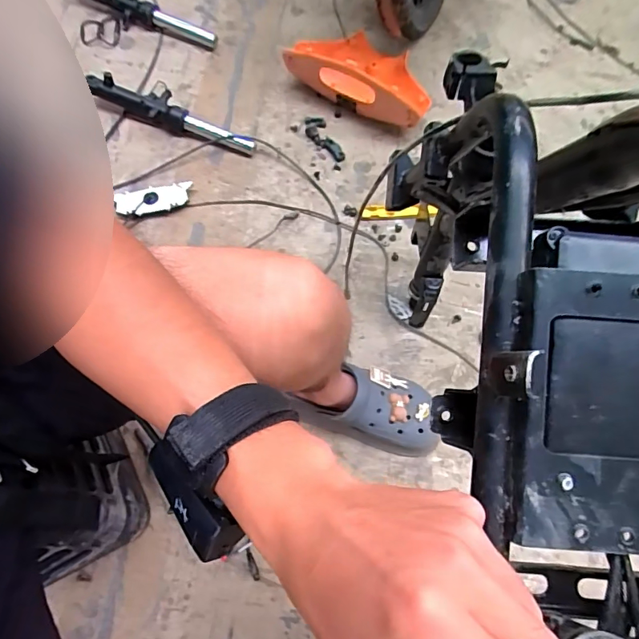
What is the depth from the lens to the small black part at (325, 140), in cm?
87.7
